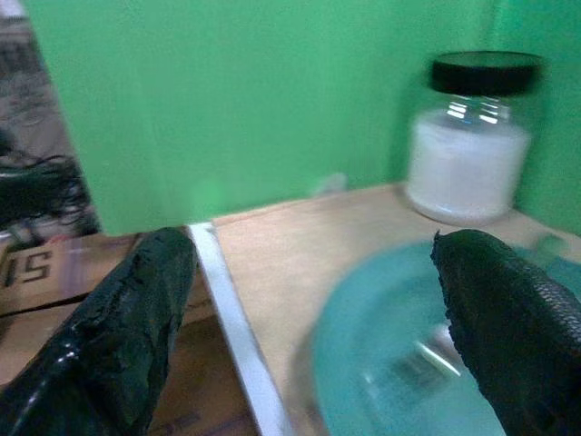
1. What distance separates the surface at [256, 257] from the camera?
A) 34 cm B) 65 cm
A)
2. how far between the surface at [54, 64] and the surface at [350, 348]
A) 33 cm B) 16 cm
A)
3. The surface at [350, 348] and the surface at [152, 87]: which is further from the camera?
A) the surface at [152, 87] B) the surface at [350, 348]
A)
4. Looking at this photo, what's the depth of the surface at [54, 64]?
A) 45 cm B) 31 cm
B)
5. Kindly provide the distance between the surface at [300, 127] and the surface at [152, 87].
A) 15 cm B) 29 cm
A)
